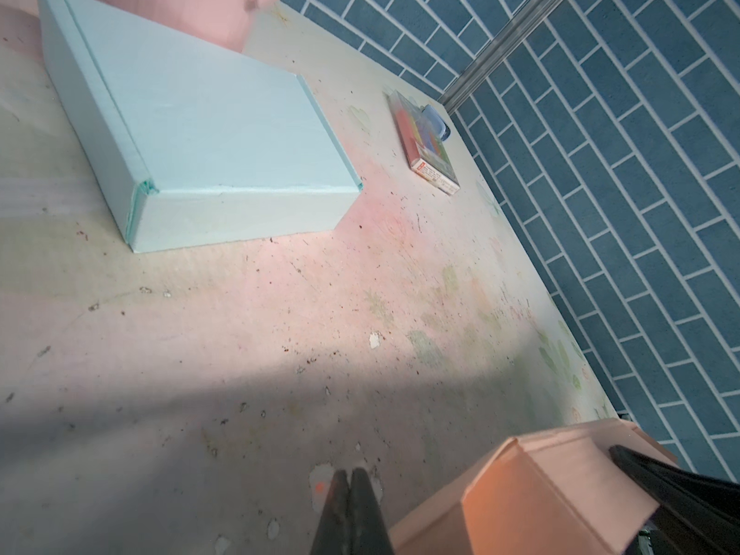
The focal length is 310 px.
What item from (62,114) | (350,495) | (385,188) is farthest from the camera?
(385,188)

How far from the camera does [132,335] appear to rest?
13.0cm

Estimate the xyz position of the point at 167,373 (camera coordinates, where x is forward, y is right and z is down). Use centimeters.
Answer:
(13.2, -9.3, 4.1)

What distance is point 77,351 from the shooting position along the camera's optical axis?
11.5 centimetres

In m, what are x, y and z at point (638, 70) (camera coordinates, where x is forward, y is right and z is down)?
(0.610, 0.463, -0.334)

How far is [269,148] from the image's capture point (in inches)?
7.40

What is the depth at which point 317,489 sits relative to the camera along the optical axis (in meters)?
0.155

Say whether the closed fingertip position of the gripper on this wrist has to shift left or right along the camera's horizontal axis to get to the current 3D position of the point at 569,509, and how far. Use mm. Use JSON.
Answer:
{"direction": "right", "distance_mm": 75}

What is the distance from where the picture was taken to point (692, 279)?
58.0 centimetres

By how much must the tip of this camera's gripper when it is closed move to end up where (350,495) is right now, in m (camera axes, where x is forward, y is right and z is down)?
(-0.013, 0.002, -0.006)

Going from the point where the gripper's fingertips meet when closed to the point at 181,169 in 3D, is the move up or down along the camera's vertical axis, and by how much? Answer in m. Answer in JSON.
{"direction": "up", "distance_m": 0.103}

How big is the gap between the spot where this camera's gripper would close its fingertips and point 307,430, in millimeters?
84

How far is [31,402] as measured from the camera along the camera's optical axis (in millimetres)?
100

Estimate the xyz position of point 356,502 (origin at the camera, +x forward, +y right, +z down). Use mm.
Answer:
(74, -3, 52)

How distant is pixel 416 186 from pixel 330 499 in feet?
1.309

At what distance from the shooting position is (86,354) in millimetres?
116

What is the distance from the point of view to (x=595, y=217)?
0.661 m

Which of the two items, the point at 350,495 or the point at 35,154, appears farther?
the point at 35,154

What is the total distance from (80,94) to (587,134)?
780 mm

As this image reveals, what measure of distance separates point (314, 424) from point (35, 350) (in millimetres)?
126

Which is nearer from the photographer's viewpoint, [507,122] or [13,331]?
[13,331]

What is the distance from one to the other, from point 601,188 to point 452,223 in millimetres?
386

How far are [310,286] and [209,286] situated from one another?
0.068m

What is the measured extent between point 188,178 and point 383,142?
0.324 metres

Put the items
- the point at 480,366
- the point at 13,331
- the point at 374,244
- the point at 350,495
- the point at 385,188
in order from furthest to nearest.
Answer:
1. the point at 385,188
2. the point at 480,366
3. the point at 374,244
4. the point at 13,331
5. the point at 350,495

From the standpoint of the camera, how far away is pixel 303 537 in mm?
139

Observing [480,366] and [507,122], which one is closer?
[480,366]
